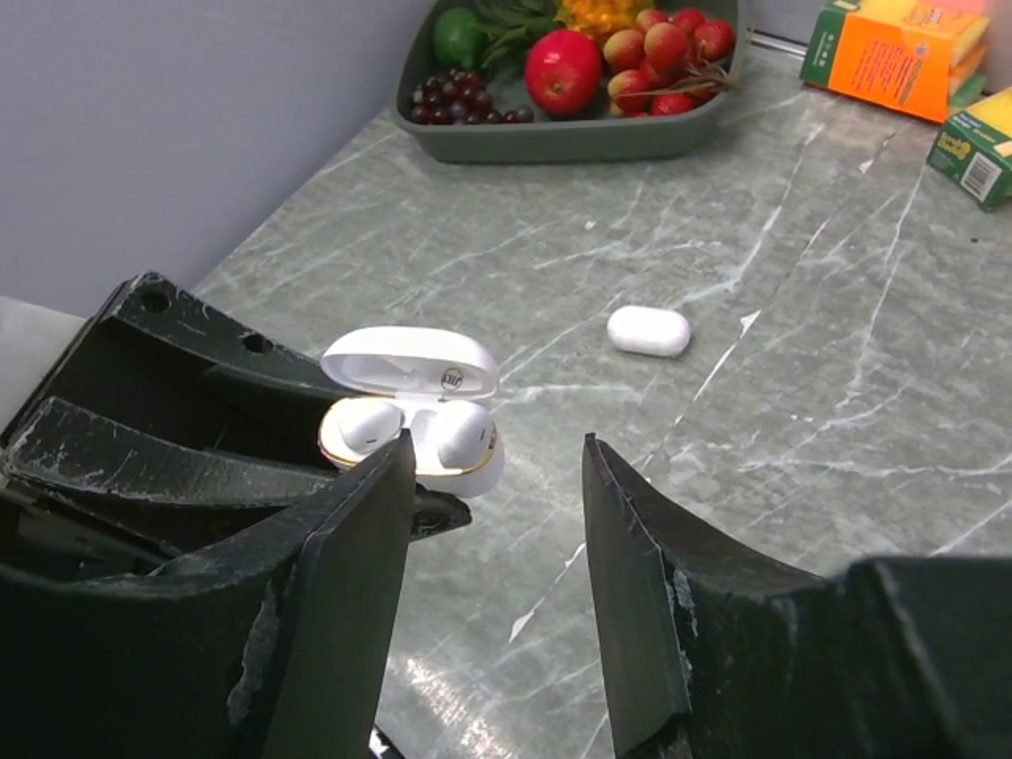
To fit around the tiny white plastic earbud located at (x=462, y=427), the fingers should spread 0.017 meters.
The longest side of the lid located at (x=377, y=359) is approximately 0.053 meters.
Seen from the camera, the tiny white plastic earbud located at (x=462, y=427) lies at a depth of 0.178 meters.
